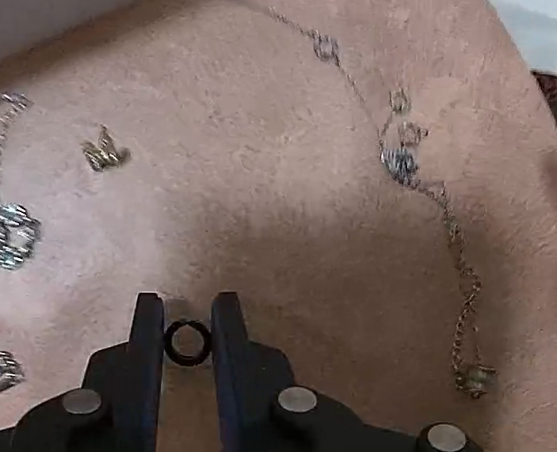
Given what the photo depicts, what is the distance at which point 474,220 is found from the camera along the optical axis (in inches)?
6.29

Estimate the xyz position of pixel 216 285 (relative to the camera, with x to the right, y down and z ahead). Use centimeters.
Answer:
(-1.8, 1.8, 14.4)

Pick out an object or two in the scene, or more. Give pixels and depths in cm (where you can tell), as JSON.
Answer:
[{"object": "thin charm chain", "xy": [406, 149]}, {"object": "pink mat", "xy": [258, 22], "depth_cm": 15.3}, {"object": "black ring", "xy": [185, 339]}]

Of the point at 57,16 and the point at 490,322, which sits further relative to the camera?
the point at 490,322

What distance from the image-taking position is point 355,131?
0.155 m

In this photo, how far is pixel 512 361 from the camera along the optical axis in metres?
0.159

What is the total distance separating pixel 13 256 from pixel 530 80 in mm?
199

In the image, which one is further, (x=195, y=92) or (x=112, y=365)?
(x=195, y=92)

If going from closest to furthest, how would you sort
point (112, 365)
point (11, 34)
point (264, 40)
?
point (112, 365)
point (11, 34)
point (264, 40)

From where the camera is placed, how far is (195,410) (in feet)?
0.458

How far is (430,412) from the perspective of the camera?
0.152 m

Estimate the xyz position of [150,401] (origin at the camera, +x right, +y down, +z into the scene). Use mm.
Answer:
(-22, 33, 82)

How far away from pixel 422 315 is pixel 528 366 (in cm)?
5.3

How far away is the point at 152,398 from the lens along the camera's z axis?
8.4 cm

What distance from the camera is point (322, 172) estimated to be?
15.2 centimetres

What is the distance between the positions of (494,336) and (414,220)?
52 mm

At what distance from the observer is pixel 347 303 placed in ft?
0.492

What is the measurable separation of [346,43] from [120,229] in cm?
9.7
